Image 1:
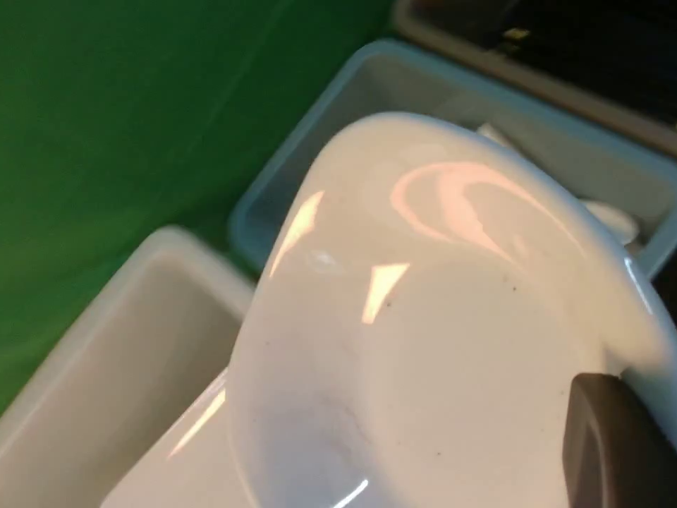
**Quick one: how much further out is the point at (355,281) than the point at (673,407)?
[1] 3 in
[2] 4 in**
1

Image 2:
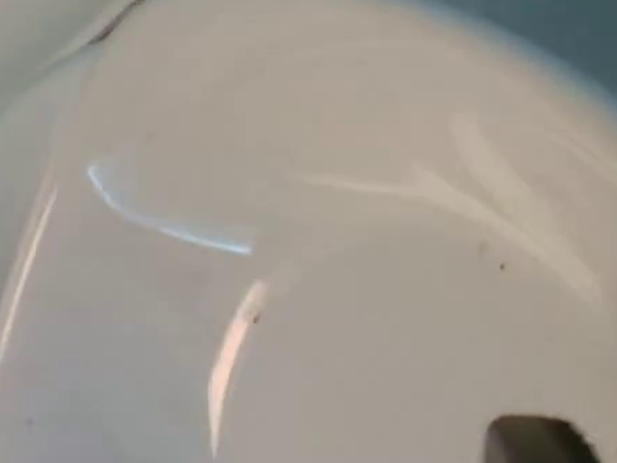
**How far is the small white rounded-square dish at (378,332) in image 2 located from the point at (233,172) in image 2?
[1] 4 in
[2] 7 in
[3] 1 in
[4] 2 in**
3

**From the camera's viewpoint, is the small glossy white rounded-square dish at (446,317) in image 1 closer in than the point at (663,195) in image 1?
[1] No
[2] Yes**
2

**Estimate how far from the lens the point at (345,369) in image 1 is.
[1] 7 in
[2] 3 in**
1

